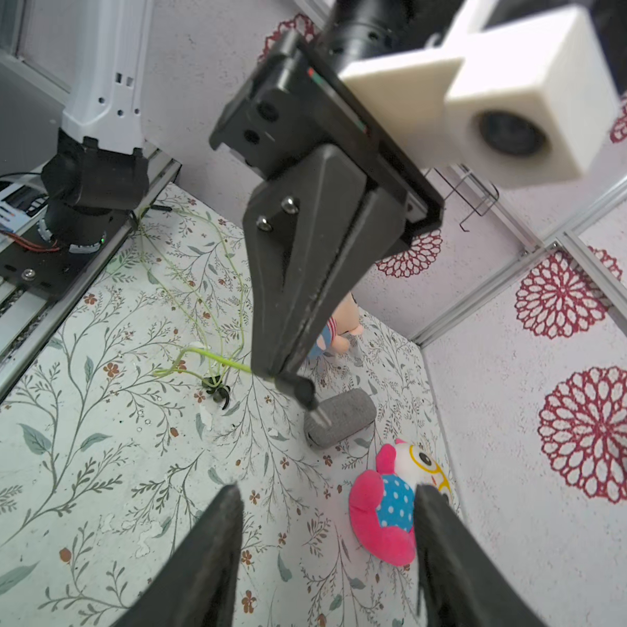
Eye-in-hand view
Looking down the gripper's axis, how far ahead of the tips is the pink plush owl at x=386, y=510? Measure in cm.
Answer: 24.5
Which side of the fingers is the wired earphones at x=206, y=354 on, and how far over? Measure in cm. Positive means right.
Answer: -16.8
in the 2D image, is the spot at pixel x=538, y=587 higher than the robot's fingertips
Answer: No.
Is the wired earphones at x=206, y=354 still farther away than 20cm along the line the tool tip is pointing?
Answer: Yes.
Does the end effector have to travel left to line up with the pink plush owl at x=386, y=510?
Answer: No.
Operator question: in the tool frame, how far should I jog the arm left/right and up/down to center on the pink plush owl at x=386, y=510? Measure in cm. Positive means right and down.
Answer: (7.3, 34.7)
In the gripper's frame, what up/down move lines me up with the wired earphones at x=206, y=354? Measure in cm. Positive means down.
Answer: 17.3
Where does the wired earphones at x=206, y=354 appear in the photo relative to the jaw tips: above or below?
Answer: Above.
